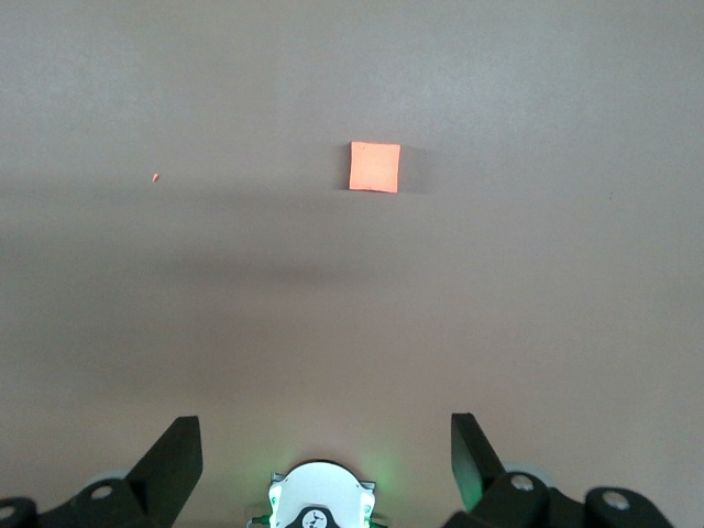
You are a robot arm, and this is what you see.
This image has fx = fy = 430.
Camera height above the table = 61.1 centimetres
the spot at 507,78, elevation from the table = 0.0 centimetres
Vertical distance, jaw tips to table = 47.3 centimetres
